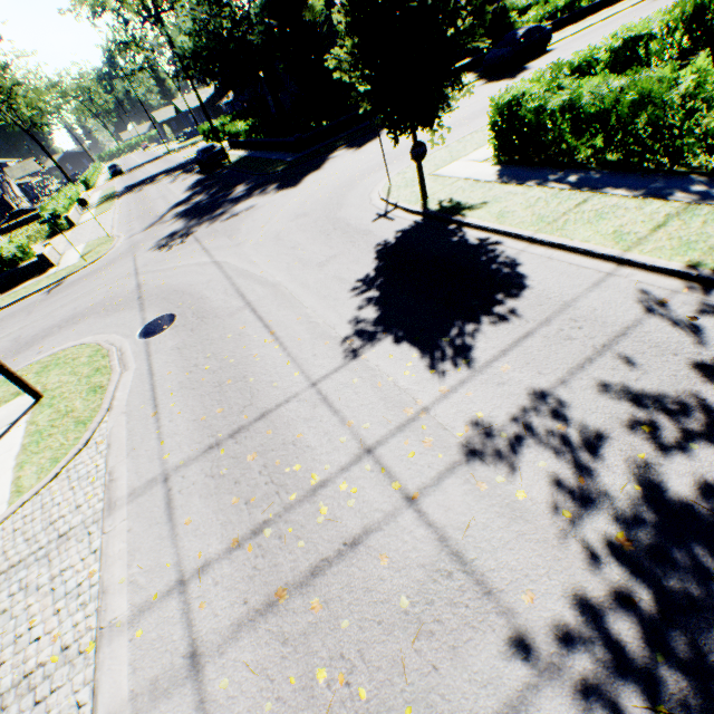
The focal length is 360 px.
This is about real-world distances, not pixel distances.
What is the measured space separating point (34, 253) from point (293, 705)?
25.2 metres

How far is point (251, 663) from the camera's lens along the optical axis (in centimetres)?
343

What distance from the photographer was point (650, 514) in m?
3.37

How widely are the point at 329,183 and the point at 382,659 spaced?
16.0 meters

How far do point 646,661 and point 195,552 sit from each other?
4557 mm

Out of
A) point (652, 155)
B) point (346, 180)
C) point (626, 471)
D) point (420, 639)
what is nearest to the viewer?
point (420, 639)

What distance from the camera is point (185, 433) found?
20.3 ft

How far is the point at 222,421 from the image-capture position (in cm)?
614

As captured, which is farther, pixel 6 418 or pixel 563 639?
pixel 6 418

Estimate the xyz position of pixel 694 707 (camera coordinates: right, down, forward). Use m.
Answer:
(2.34, 2.43, 2.47)

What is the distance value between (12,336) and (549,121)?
61.3 ft

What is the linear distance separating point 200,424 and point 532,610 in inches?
213

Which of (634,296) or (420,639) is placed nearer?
(420,639)

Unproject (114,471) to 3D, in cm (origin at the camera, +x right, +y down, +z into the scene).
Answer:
(-408, 192, 601)

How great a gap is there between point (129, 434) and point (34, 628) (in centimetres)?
298

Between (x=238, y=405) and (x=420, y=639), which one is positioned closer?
(x=420, y=639)

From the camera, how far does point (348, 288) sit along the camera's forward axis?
826cm

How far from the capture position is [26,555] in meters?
5.22

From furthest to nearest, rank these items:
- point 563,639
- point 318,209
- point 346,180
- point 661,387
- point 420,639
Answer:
point 346,180, point 318,209, point 661,387, point 420,639, point 563,639

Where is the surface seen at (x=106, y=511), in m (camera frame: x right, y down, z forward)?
(-3.78, 2.33, 5.38)

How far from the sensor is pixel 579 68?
34.5 ft

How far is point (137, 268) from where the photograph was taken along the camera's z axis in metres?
14.7

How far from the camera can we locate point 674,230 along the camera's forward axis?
6.15m
